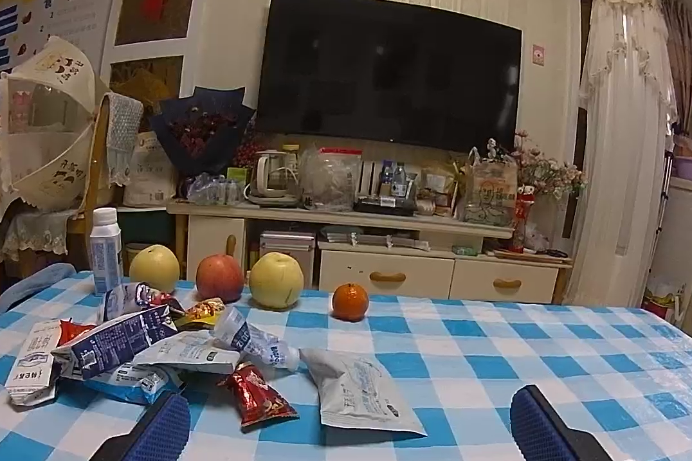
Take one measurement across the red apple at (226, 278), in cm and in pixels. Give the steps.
True span ≈ 7.3 cm
Edge pixels: (195, 278), (244, 278)
Span in the image = 244 − 195 = 49 px
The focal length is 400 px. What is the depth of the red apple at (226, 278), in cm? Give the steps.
Depth = focal length × true span / span in the image = 400 × 7.3 / 49 = 59.6 cm
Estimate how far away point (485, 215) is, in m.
1.652
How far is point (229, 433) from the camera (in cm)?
30.5
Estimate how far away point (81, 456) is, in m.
0.236
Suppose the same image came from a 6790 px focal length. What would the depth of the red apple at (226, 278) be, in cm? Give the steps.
Depth = focal length × true span / span in the image = 6790 × 7.3 / 49 = 1011.6 cm
